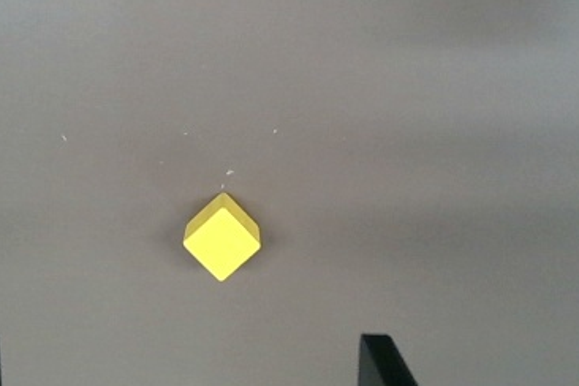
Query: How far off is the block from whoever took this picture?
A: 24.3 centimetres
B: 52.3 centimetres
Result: B
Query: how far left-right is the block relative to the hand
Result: right by 1.3 centimetres
